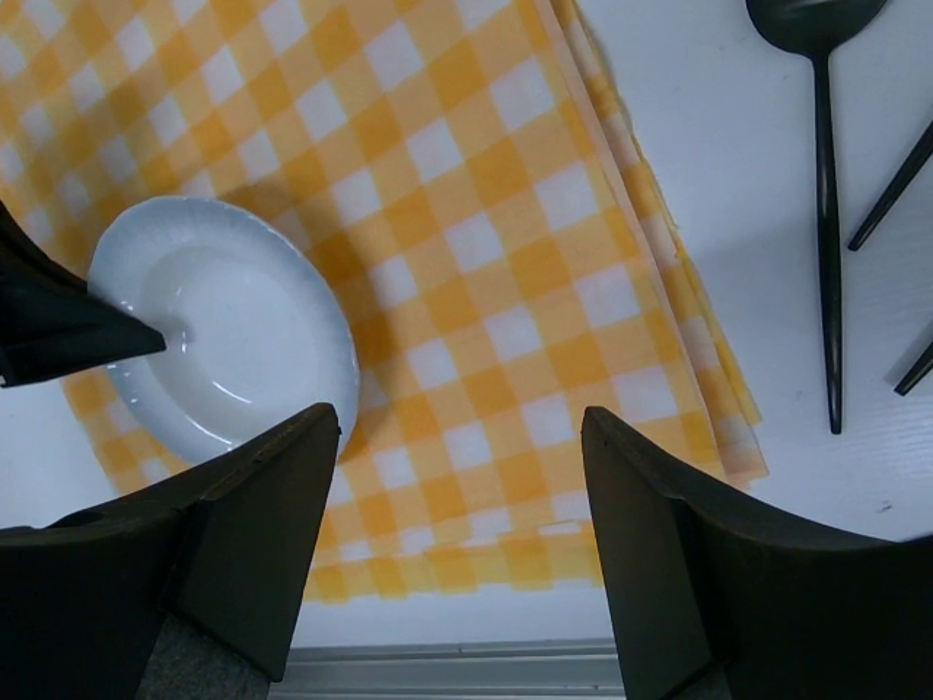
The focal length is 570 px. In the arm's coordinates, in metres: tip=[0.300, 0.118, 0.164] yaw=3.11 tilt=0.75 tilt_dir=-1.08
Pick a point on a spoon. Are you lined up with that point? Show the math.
Spoon: at (808, 28)
Where the gripper would land if lowered vertically: (597, 322)
Error right in the image: about 0.076 m
Error up in the image: about 0.120 m
Image right, in the arm's axes = (cos(yaw), sin(yaw)) = (cos(3.11), sin(3.11)) = (-1.000, 0.032)
Image up, in the arm's axes = (-sin(yaw), cos(yaw)) = (-0.032, -1.000)
Move = error right * image right + error up * image up = 0.076 * (-1.000, 0.032) + 0.120 * (-0.032, -1.000) = (-0.080, -0.118) m
New position = tip + move = (0.300, 0.118) + (-0.080, -0.118) = (0.220, 0.000) m
Distance to move = sqrt((-0.080)^2 + (-0.118)^2) = 0.143 m
Lined up (within 0.02 m)? 0.143 >= 0.02, so no
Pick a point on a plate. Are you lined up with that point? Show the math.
Plate: at (251, 321)
Where the gripper would land if lowered vertically: (597, 322)
Error right in the image: about -0.215 m
Error up in the image: about -0.016 m
Image right, in the arm's axes = (cos(yaw), sin(yaw)) = (cos(3.11), sin(3.11)) = (-1.000, 0.032)
Image up, in the arm's axes = (-sin(yaw), cos(yaw)) = (-0.032, -1.000)
Move = error right * image right + error up * image up = -0.215 * (-1.000, 0.032) + (-0.016) * (-0.032, -1.000) = (0.216, 0.009) m
New position = tip + move = (0.300, 0.118) + (0.216, 0.009) = (0.516, 0.127) m
Distance to move = sqrt(0.216^2 + 0.009^2) = 0.216 m
Lined up (within 0.02 m)? 0.216 >= 0.02, so no
